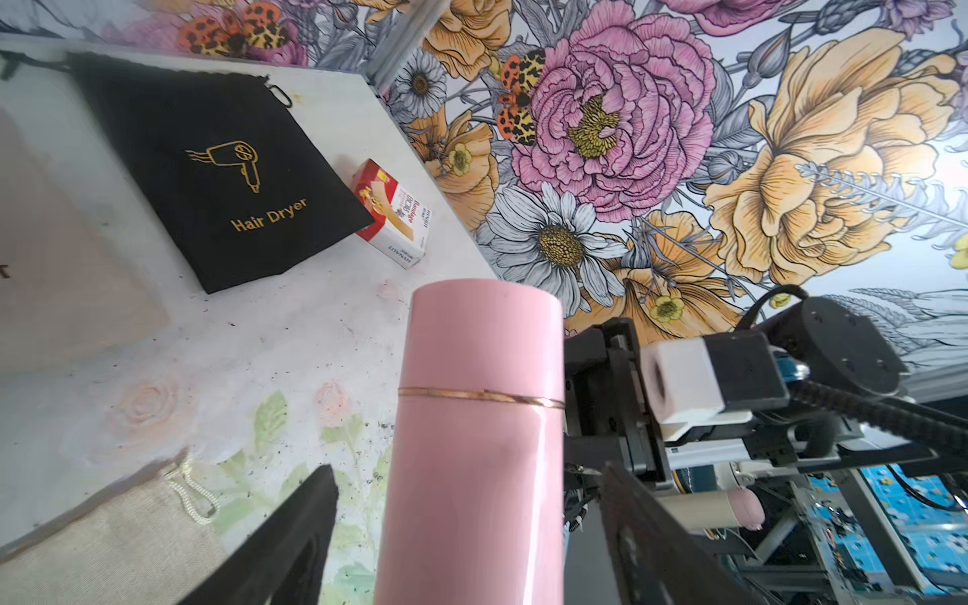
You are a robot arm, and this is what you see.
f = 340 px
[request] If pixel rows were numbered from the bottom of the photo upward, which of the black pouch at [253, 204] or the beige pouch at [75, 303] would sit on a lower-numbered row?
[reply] The beige pouch
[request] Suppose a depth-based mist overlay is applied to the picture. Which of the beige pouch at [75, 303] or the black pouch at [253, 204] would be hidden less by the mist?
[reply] The beige pouch
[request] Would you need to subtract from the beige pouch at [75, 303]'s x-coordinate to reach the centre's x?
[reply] No
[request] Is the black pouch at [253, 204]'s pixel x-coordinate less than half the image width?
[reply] Yes
